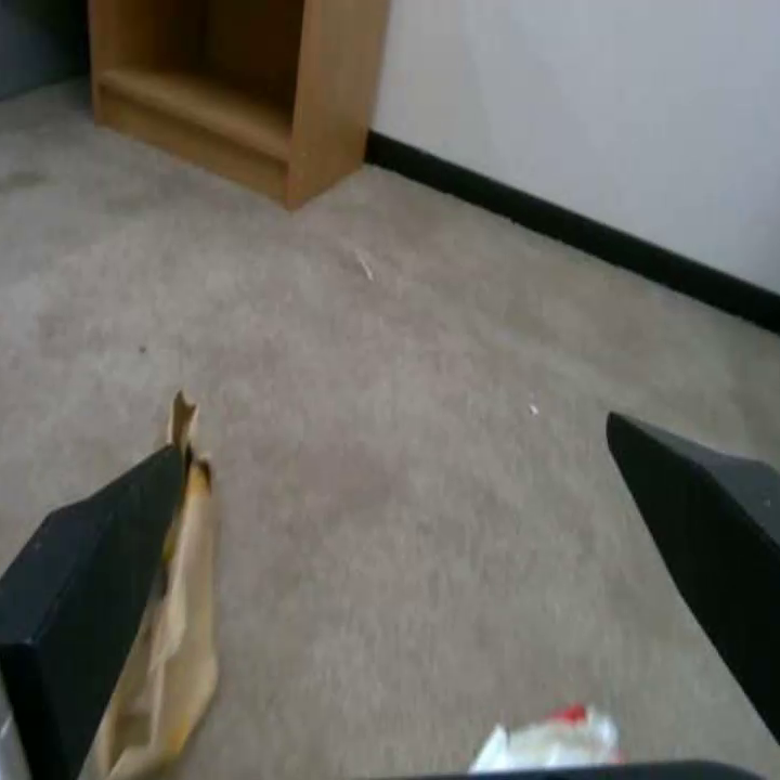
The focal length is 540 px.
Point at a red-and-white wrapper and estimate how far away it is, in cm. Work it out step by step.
Pixel: (548, 742)
Edge pixels: (485, 742), (619, 734)
Size in the image = √((619 − 485)² + (742 − 734)²) = 134 px
True size ≈ 8.2 cm
Depth = focal length × true size / size in the image = 540 × 8.2 / 134 = 33.0 cm
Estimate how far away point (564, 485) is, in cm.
51.2
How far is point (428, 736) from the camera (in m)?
0.322
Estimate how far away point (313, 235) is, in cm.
78.8
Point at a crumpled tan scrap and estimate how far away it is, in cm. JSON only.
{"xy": [181, 640], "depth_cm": 29.1}
